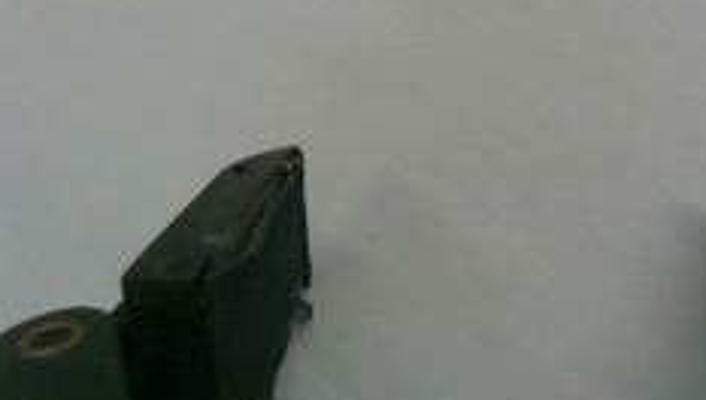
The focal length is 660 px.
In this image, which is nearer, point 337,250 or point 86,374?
point 86,374

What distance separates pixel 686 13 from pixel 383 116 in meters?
0.066

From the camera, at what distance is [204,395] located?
2.67 inches

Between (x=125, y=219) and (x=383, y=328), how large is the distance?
1.89 inches

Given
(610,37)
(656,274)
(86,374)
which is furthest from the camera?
(610,37)

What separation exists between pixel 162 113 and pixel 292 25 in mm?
30

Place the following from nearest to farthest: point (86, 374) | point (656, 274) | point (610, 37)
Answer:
point (86, 374)
point (656, 274)
point (610, 37)

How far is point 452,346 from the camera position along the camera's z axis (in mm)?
103

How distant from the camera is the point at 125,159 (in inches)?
4.92

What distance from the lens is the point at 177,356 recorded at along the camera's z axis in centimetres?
6.7

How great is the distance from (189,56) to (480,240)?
0.068 m

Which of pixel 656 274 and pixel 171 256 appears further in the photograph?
pixel 656 274

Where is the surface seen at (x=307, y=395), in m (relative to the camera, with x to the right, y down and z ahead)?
(-0.006, 0.029, 0.103)

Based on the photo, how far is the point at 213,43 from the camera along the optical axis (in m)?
0.134

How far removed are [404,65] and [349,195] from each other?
29 millimetres

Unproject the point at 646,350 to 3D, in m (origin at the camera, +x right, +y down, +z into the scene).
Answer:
(0.046, 0.024, 0.098)

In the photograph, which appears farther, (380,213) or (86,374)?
(380,213)

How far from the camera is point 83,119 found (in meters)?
0.130

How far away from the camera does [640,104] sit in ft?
0.380

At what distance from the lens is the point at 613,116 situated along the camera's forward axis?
0.379 feet

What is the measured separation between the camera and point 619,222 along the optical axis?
107 mm

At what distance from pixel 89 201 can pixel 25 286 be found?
1.6 cm

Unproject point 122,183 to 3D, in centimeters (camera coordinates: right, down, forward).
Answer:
(-3.9, -0.3, 12.3)
